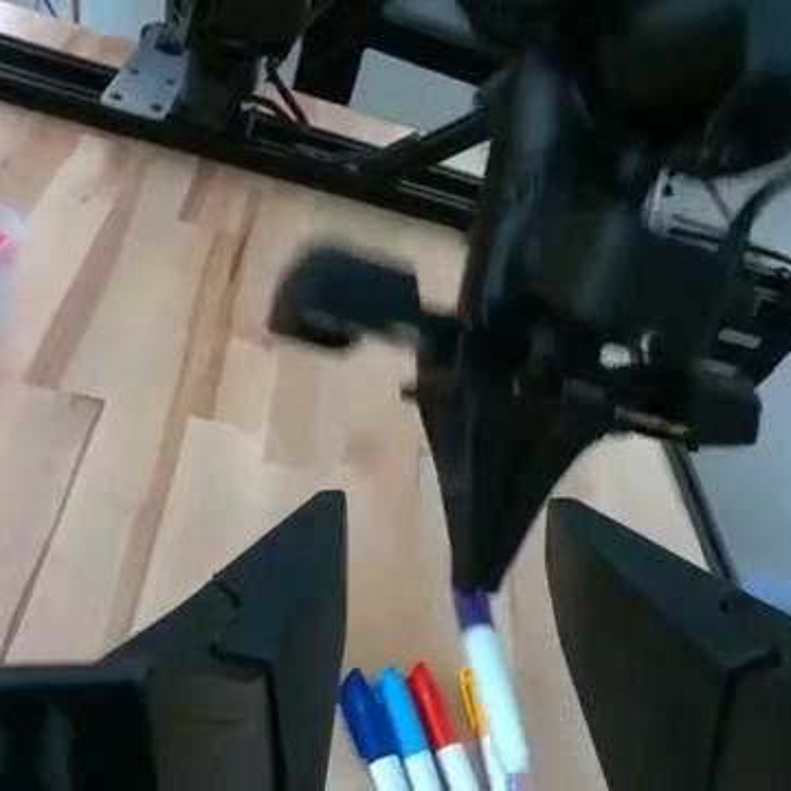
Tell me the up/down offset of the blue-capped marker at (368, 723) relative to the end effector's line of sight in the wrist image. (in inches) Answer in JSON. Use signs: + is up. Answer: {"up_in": -6.8}
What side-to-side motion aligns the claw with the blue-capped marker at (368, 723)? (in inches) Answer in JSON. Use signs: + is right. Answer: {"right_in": -0.8}
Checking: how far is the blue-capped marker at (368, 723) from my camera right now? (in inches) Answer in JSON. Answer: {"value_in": 11.7}
